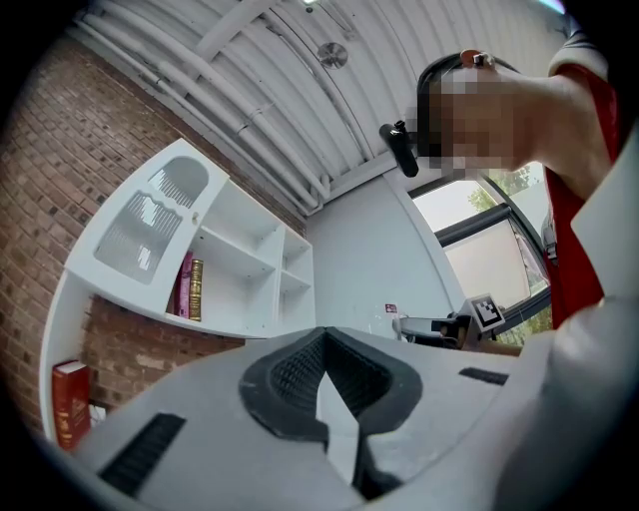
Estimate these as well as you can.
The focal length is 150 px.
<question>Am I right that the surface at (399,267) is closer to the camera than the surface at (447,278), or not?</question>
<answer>no</answer>
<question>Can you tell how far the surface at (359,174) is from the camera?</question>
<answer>Depth: 5.1 ft.</answer>
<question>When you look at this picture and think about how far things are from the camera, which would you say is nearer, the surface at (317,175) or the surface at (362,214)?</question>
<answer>I'd say the surface at (362,214).</answer>
